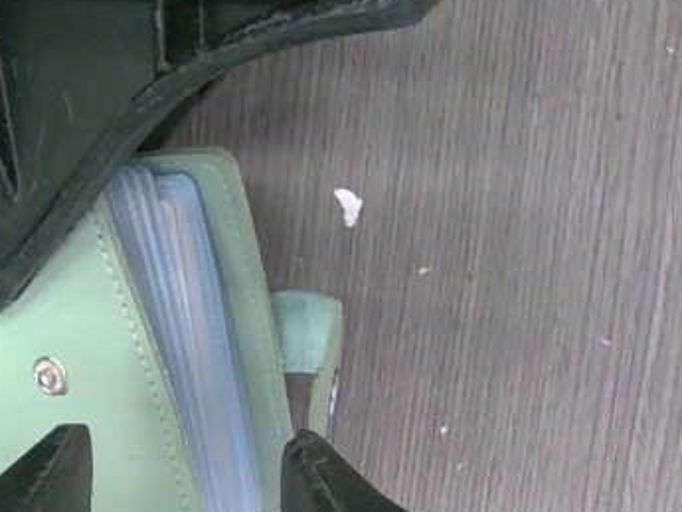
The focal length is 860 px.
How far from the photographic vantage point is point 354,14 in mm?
111

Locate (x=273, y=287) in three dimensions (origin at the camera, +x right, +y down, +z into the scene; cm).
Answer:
(-1.9, 0.9, 23.2)

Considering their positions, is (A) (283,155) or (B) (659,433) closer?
(A) (283,155)

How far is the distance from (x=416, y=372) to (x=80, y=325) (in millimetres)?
104

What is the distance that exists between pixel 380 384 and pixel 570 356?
5.4 cm

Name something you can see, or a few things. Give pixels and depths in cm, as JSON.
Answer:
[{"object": "holder", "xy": [133, 493], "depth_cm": 17.9}]

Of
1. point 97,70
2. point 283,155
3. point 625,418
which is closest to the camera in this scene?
point 97,70

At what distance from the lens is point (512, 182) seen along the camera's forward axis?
24.4 centimetres

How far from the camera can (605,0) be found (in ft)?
0.814

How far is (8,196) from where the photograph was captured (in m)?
0.150

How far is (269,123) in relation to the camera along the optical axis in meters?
0.230

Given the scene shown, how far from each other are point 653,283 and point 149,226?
0.149m

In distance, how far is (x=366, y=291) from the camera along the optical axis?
0.237 m

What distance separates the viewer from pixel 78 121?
139 mm

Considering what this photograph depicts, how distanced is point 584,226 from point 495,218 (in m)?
0.025

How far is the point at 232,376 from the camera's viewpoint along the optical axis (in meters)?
0.184

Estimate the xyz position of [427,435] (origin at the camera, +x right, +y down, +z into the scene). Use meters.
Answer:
(0.023, 0.050, 0.242)
